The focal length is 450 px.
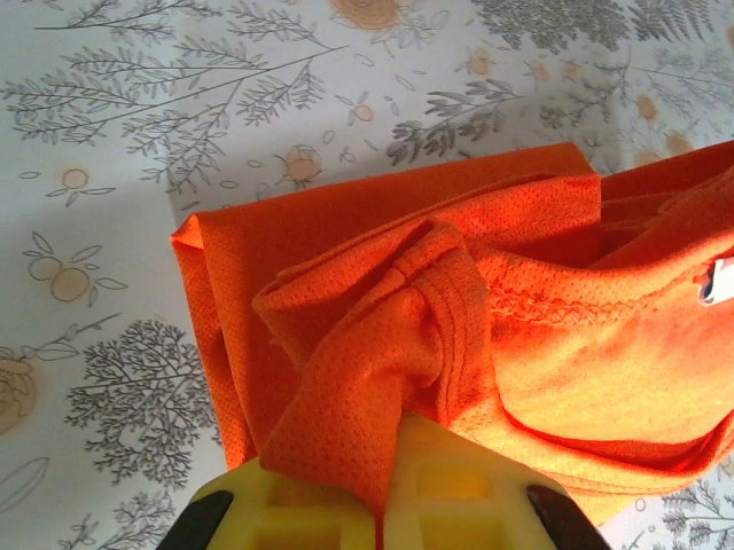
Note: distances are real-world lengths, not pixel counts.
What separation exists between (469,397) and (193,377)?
0.117m

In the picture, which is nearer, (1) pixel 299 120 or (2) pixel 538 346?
(2) pixel 538 346

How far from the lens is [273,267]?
162mm

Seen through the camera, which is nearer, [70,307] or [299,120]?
[70,307]

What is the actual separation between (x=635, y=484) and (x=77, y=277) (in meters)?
0.192

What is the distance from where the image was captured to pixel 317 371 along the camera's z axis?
6.7 centimetres

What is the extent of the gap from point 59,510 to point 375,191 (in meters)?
0.156

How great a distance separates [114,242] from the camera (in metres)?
0.170

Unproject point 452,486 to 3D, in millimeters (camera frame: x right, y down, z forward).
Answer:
(13, 34, 71)

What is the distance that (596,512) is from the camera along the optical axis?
5.13 inches

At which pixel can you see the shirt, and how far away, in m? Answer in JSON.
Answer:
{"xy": [459, 298], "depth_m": 0.081}

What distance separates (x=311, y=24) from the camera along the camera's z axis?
233mm

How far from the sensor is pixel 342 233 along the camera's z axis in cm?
17.0

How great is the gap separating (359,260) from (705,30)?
1.508 feet

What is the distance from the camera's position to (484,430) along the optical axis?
94 mm

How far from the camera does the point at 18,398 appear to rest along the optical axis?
0.479 ft

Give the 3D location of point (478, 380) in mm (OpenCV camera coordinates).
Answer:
(21, 20, 86)
